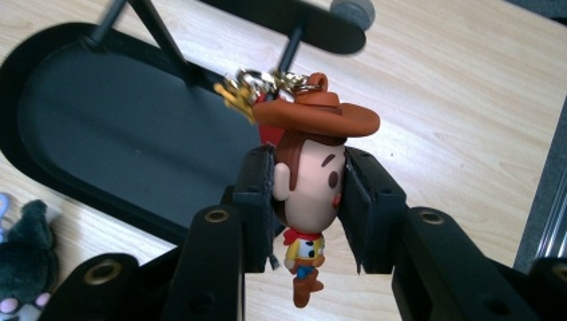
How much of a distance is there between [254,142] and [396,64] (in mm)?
172

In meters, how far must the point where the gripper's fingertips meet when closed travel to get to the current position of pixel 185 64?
0.192

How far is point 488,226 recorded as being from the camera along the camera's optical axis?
0.296 meters

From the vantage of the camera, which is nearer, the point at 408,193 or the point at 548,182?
the point at 408,193

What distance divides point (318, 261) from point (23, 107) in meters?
0.336

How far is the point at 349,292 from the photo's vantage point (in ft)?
0.926

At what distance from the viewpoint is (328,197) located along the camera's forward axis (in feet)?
0.302

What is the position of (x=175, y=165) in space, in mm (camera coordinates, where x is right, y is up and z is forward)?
(-105, -5, 284)

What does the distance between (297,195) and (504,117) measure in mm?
324

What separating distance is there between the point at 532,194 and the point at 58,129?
486mm

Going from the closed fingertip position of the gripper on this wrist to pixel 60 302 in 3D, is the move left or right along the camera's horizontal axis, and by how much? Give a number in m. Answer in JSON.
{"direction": "left", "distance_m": 0.047}

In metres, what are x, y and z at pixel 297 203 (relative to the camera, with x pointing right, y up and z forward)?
(0.005, -0.014, 0.092)

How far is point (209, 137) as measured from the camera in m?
0.288

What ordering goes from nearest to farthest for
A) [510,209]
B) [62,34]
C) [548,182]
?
[62,34], [510,209], [548,182]

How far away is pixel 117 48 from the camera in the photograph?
29.0 centimetres

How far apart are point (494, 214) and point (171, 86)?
354 mm

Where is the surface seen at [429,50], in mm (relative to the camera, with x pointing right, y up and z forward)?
(159, 119, 312)

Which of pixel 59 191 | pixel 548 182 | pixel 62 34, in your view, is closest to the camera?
pixel 59 191

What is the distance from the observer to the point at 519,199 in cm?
30.0

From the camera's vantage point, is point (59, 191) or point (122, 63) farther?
point (122, 63)

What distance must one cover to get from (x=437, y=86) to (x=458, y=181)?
0.102 metres

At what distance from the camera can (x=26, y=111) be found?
28.2 centimetres

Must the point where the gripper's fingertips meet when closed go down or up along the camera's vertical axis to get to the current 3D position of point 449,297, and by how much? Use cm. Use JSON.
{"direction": "down", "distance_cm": 1.7}

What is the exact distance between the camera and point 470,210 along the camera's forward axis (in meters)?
0.297

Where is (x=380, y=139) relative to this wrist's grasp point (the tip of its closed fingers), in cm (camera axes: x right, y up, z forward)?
(9.1, 2.8, 18.7)

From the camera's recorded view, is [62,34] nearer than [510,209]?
Yes

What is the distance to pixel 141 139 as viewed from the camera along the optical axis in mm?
285
